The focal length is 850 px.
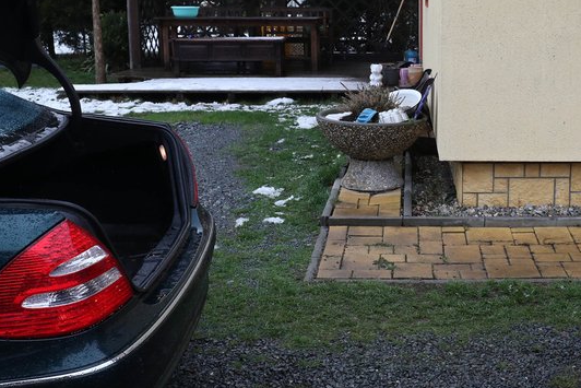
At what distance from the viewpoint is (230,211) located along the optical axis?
224 inches

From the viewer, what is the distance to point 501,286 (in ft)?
13.6

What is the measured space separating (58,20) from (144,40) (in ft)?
7.26

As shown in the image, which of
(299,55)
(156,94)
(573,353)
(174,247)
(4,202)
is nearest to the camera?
(4,202)

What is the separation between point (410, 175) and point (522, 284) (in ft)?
6.88

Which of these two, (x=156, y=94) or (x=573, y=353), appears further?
(x=156, y=94)

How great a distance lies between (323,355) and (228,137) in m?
4.84

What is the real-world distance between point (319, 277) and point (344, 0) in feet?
30.7

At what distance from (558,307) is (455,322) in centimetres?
52

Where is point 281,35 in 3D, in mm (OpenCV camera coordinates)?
(-129, -2228, 11833)

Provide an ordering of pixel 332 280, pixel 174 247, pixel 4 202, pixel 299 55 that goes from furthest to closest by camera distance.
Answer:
1. pixel 299 55
2. pixel 332 280
3. pixel 174 247
4. pixel 4 202

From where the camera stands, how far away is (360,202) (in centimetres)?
556

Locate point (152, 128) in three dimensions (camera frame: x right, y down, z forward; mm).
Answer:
(-548, -262, 3395)

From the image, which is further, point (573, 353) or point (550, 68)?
point (550, 68)

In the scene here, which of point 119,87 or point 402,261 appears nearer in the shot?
point 402,261

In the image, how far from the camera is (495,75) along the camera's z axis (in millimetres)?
5107

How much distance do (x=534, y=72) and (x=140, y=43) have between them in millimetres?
7822

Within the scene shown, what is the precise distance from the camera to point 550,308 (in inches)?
152

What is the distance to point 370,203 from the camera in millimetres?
5527

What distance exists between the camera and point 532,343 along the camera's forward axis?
3528 millimetres

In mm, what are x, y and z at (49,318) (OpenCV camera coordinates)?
(-613, 316, 2216)

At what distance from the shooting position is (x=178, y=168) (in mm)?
3233

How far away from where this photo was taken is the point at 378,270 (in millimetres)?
4454
